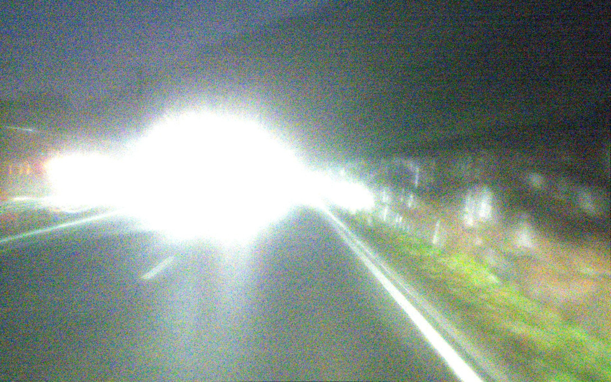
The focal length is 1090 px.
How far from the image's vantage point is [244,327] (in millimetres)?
10719

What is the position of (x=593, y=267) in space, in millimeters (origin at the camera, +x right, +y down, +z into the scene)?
(2528, 700, 9522)

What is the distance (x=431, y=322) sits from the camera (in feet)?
36.8

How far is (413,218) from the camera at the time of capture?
2363 centimetres

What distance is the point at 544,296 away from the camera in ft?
36.7

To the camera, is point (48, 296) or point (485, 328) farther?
point (48, 296)

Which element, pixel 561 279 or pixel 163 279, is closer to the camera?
pixel 561 279

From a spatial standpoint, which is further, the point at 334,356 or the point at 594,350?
the point at 334,356

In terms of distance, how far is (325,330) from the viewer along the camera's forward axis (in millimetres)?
10897

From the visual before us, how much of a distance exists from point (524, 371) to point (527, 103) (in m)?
27.1

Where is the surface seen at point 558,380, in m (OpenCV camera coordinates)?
(1.79, 1.35, 7.66)

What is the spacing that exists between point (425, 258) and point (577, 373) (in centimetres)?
977

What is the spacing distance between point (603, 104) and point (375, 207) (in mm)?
13920

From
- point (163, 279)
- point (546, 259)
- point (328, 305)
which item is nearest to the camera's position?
point (546, 259)

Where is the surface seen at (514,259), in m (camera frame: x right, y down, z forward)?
(2.52, 0.86, 13.01)

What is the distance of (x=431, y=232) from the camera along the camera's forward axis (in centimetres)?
2039

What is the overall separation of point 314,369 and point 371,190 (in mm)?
26136

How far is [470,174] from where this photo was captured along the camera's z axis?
1729cm

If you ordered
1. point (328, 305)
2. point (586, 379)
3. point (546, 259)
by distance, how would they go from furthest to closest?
point (328, 305)
point (546, 259)
point (586, 379)

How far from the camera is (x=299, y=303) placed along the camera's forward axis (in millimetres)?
12592

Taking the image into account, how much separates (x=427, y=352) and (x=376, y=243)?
1258 centimetres

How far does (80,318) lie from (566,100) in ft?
58.3

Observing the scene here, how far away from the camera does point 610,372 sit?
775 cm
